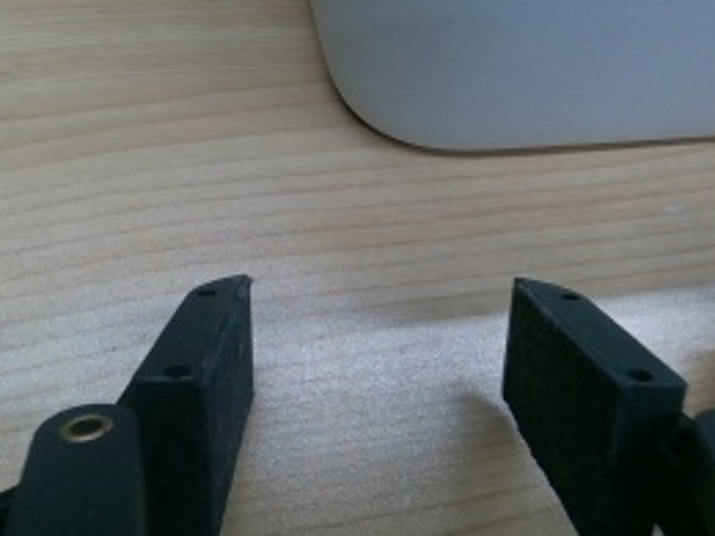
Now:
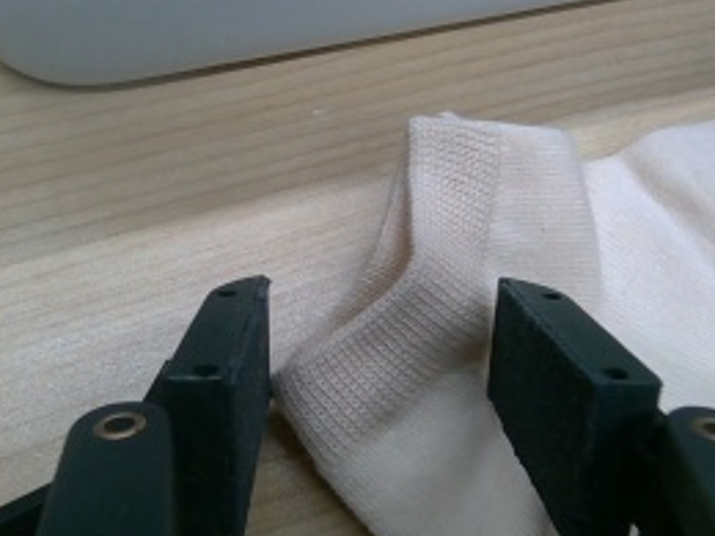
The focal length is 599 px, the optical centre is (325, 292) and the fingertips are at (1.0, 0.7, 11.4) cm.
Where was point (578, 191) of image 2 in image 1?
out of view
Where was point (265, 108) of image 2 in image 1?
[616, 197]
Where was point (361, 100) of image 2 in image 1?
out of view
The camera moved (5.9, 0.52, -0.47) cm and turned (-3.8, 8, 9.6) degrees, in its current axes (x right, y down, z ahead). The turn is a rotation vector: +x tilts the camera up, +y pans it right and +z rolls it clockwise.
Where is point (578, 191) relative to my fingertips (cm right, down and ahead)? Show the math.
Match in image 1: out of view, so can't triangulate
Depth ~ 11.8 cm
Right of the camera = (x - centre x) * depth / focal length = (578 - 325) * 11.8 / 599 = 5.0 cm
Down from the camera = (y - centre y) * depth / focal length = (191 - 292) * 11.8 / 599 = -2.0 cm
From the fingertips = (right, down, depth) - fingertips = (5.0, -2.0, 11.8) - (1.0, 0.7, 11.4) = (4.0, -2.7, 0.4) cm
Between the fingers? no
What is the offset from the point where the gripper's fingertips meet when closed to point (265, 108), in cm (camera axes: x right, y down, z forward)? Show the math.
Match in image 1: (616, 197)
Lens distortion: small
Corrected for the turn = (616, 197) rotated by (3.8, -8, -9.6) degrees = (500, 123)
Parallax in x = 500 - 265 = 235 px
Pixels from centre = 500 - 325 = 175 px
Depth = (focal length * move right - pixels from centre * move ahead) / parallax = (599 * 5.9 - 175 * (-0.47)) / 235 = (3534.1 - (-82.25)) / 235 = 3616.35 / 235 = 15.4 cm
Right of the camera = (x - centre x) * depth / focal length = (265 - 325) * 15.4 / 599 = -1.5 cm
Down from the camera = (y - centre y) * depth / focal length = (108 - 292) * 15.4 / 599 = -4.7 cm
From the fingertips = (right, down, depth) - fingertips = (-1.5, -4.7, 15.4) - (1.0, 0.7, 11.4) = (-2.5, -5.4, 4.0) cm
Between the fingers? no
